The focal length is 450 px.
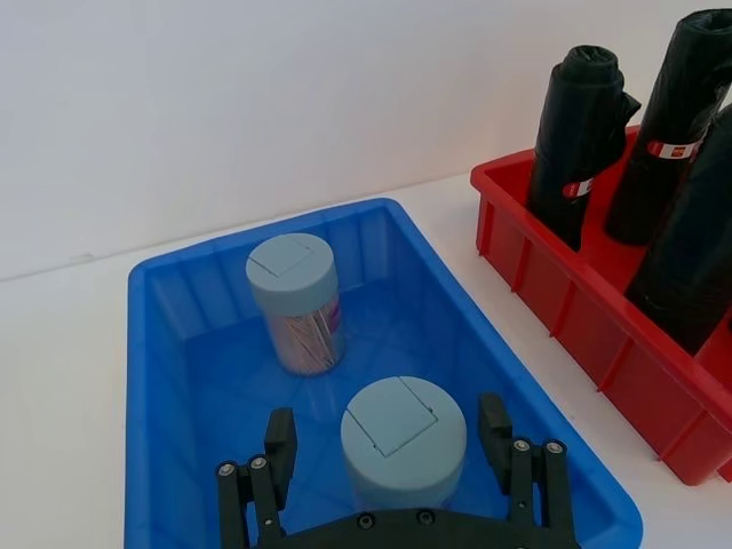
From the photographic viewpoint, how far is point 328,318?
10.09 inches

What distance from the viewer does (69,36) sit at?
0.287 m

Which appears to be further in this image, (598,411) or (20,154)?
(20,154)

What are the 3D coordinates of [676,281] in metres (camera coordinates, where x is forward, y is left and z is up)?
(0.214, -0.148, -0.007)

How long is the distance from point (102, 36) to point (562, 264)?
326 mm

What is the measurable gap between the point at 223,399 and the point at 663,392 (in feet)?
0.797

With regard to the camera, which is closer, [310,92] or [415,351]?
[415,351]

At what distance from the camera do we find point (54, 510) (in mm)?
243

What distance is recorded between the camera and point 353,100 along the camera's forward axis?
0.381 meters

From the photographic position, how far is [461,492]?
0.233 m

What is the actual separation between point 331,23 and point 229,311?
0.742 feet

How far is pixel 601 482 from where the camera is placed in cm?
16.4

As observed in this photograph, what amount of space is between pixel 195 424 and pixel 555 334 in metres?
0.237

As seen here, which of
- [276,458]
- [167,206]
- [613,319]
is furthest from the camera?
[167,206]

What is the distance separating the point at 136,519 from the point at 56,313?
247 millimetres

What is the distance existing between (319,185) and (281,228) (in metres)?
0.138

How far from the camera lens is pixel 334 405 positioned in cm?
27.2

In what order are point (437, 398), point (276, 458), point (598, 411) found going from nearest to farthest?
1. point (276, 458)
2. point (437, 398)
3. point (598, 411)

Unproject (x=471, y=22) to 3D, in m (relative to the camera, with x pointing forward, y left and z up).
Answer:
(0.372, -0.086, 0.205)

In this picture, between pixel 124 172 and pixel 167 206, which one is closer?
pixel 124 172

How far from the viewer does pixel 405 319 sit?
32.0 centimetres

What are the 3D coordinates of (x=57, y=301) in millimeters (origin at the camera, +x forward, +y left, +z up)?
(353, 245, -26)

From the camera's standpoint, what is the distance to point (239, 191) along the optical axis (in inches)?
15.69
